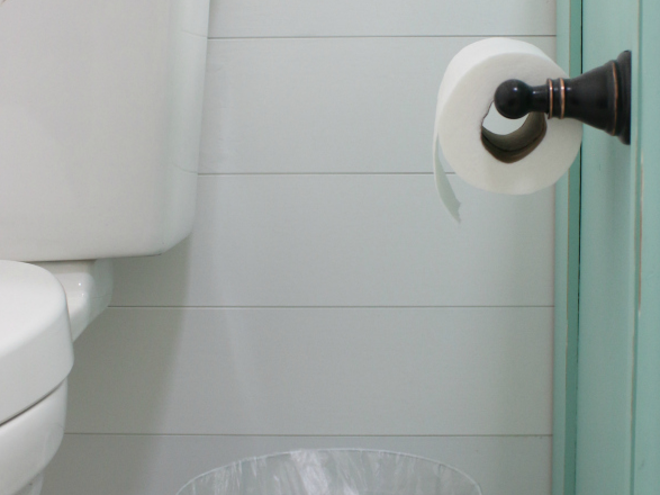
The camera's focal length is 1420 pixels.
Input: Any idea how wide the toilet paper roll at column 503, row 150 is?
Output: 10.6 cm
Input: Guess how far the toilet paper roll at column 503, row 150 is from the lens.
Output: 98.1 cm
